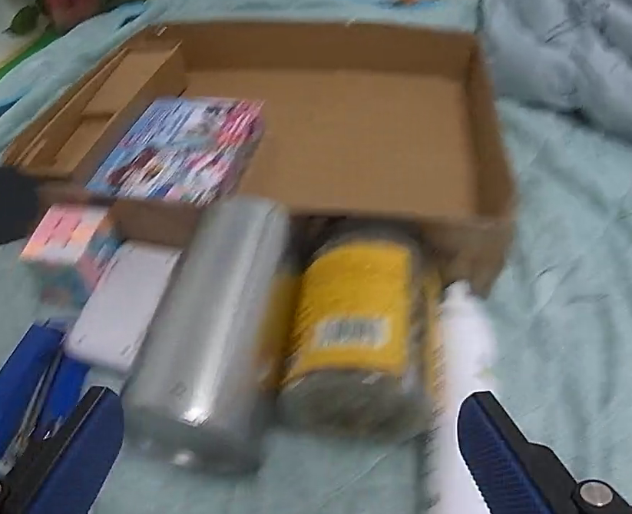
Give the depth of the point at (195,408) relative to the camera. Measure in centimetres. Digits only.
20.8
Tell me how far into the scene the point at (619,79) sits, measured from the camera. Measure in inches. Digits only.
17.8
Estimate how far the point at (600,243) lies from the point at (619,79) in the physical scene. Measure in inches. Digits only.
9.7
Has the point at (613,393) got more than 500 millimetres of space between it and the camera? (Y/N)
N
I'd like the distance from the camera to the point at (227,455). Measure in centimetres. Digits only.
22.8
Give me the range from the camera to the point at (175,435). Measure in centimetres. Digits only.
22.1
